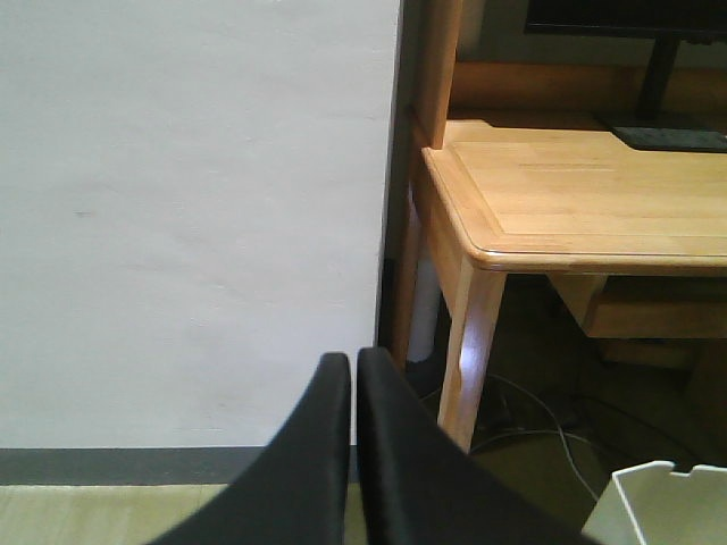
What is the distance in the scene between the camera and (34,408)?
1005 millimetres

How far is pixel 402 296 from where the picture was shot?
3.770 ft

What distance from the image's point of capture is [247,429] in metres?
1.07

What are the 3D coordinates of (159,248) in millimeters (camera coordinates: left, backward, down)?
(292, -864, -2)

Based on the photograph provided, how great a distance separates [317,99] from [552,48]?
481 mm

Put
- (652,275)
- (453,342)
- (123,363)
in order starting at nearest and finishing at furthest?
(652,275) → (453,342) → (123,363)

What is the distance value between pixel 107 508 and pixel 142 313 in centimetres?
40.4

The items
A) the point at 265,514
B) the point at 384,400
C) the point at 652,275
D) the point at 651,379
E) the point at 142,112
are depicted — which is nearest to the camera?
the point at 265,514

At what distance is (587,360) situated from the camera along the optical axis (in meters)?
1.53

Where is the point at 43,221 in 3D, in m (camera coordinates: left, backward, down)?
(0.450, -0.833, -0.041)

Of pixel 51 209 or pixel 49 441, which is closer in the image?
pixel 51 209

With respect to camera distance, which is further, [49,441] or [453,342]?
[49,441]

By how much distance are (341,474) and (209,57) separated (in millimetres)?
735

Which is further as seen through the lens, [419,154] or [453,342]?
[419,154]

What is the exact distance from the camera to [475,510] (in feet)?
0.21

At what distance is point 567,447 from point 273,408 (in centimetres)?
69.4

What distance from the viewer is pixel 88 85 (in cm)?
74.0

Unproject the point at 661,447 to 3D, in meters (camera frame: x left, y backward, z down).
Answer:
(-0.710, -1.299, 0.453)

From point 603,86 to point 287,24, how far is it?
593 mm

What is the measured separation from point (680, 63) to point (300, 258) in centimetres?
75.9

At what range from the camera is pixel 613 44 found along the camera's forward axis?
3.260ft

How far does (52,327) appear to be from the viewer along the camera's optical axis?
36.33 inches

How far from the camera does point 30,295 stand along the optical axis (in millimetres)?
892
